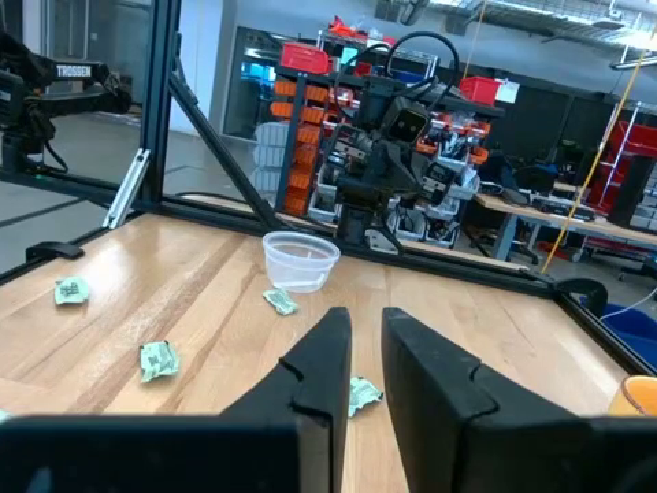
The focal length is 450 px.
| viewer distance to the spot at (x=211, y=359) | 40.1 cm |
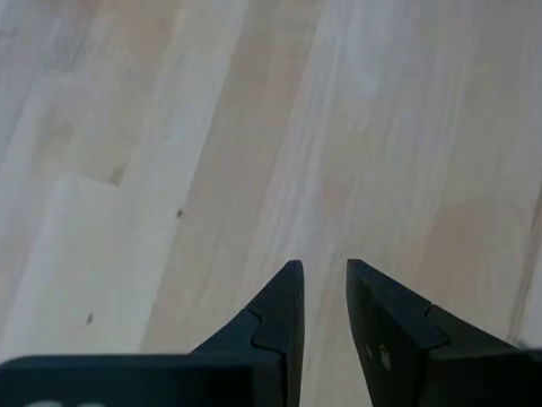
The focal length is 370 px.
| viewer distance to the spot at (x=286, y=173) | 21.2 cm |
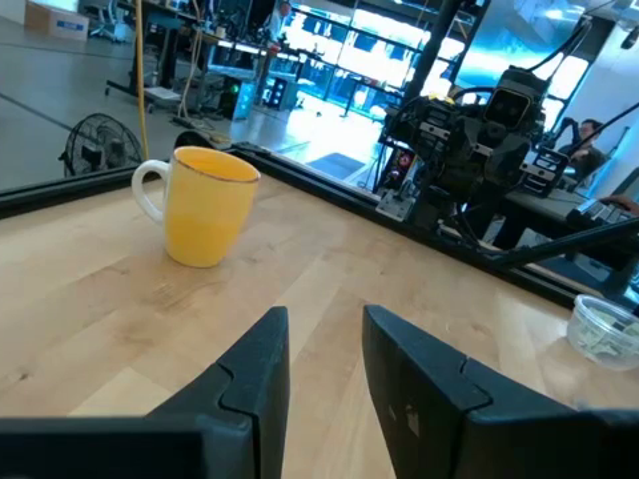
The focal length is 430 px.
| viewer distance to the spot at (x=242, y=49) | 431.0 cm |
